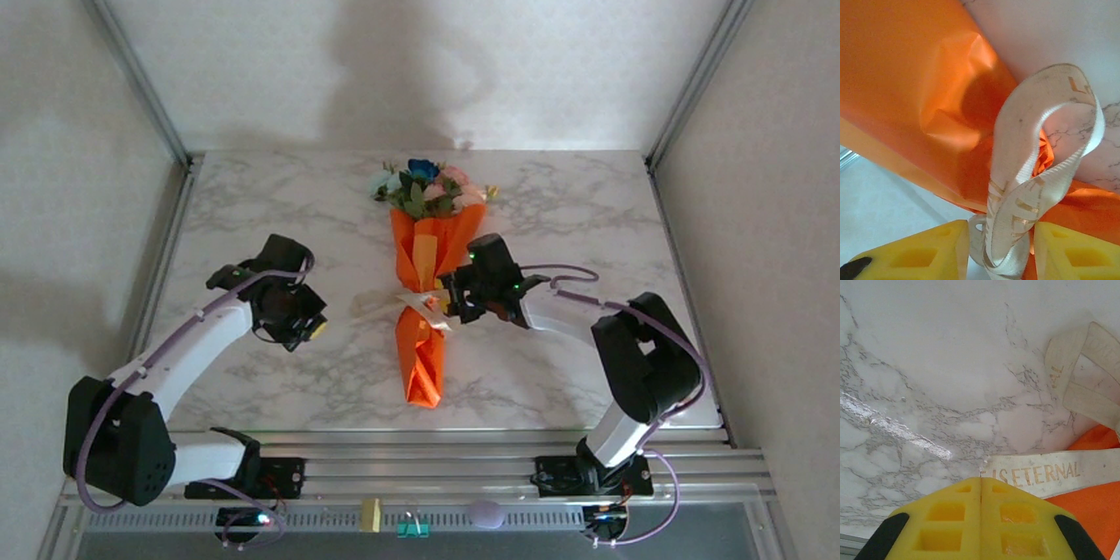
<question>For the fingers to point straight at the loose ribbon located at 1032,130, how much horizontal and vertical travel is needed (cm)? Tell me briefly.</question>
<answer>About 1.0 cm to the right and 3.8 cm up.</answer>
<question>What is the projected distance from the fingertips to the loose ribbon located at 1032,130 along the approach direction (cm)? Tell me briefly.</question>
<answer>The loose ribbon located at 1032,130: 1.0 cm.</answer>
